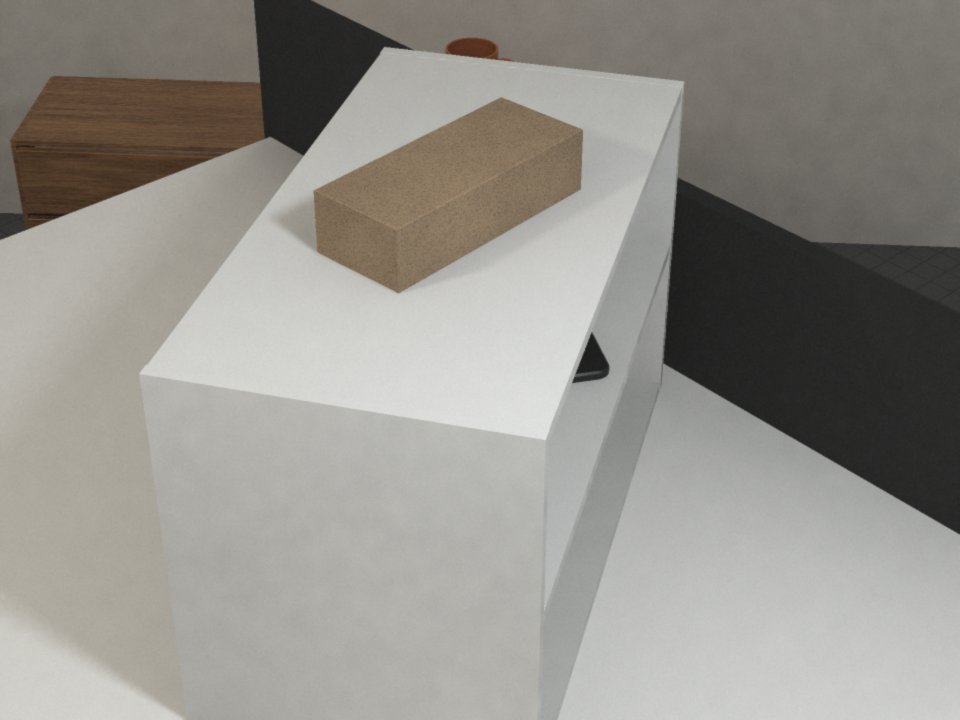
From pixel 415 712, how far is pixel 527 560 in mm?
168

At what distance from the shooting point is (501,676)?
1.092 metres

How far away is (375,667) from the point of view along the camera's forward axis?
1.118 meters

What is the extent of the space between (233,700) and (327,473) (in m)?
0.231

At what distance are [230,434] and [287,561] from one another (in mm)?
100

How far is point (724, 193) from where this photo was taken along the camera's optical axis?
125.70 inches

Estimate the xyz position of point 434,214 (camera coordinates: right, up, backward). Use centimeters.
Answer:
(-2.9, 9.4, -109.9)

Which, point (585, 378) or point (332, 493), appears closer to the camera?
point (332, 493)

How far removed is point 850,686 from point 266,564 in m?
0.439

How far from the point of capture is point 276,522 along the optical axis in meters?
1.068

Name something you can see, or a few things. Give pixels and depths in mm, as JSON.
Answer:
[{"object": "box", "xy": [447, 193], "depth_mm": 1113}]

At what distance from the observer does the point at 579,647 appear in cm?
125.8

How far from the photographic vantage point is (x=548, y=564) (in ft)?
3.623

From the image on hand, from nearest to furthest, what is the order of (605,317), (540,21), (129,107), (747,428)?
(605,317) < (747,428) < (129,107) < (540,21)

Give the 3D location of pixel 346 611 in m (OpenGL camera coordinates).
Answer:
(-0.086, -0.162, -1.096)

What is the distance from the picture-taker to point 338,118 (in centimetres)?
130.9

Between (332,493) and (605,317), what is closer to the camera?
(332,493)

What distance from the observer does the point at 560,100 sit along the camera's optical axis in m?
1.335
